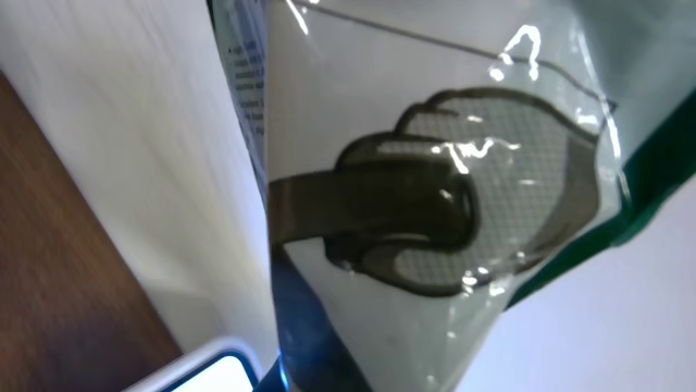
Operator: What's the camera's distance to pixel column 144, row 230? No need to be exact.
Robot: Around 11 inches.
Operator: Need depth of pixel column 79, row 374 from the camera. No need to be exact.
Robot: 9 inches from the camera.
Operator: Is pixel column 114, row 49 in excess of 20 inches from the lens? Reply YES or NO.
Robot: NO
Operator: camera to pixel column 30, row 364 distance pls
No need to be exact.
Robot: Looks like 8 inches.
